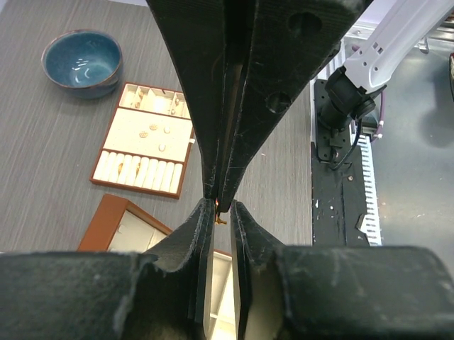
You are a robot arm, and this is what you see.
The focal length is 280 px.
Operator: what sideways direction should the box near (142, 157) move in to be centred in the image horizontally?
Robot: right
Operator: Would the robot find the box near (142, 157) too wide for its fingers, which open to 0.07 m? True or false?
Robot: True
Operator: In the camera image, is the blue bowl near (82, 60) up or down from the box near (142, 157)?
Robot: up
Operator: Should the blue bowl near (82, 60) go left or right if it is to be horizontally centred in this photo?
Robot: right
